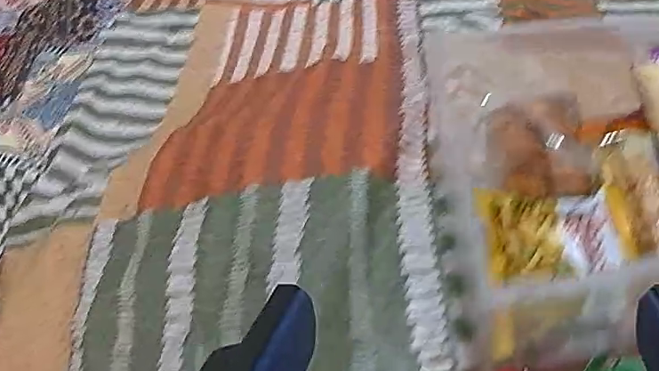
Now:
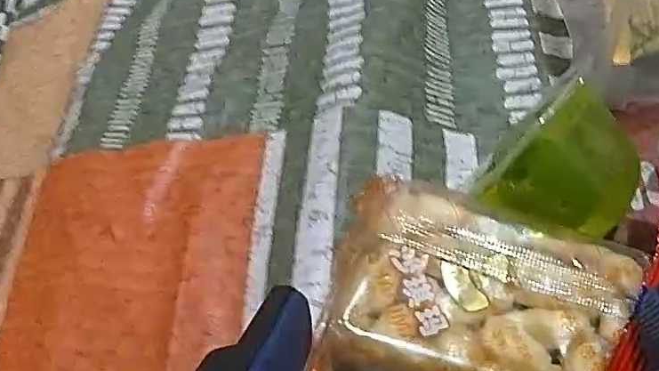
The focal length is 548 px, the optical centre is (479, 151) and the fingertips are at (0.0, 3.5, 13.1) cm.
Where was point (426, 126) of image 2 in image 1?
out of view
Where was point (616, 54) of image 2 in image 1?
[499, 351]
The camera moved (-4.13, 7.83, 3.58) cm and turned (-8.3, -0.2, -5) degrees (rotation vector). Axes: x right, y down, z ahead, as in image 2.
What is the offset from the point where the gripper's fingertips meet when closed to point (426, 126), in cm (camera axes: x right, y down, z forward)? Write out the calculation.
In image 1: out of view, so can't triangulate
Depth by eye ≈ 18.2 cm
Right of the camera = (x - centre x) * depth / focal length = (426 - 479) * 18.2 / 548 = -1.8 cm
Down from the camera = (y - centre y) * depth / focal length = (126 - 151) * 18.2 / 548 = -0.8 cm
From the fingertips = (right, down, depth) - fingertips = (-1.8, -0.8, 18.2) - (0.0, 3.5, 13.1) = (-1.8, -4.3, 5.1) cm
If I closed now, would that point be between the fingertips? no
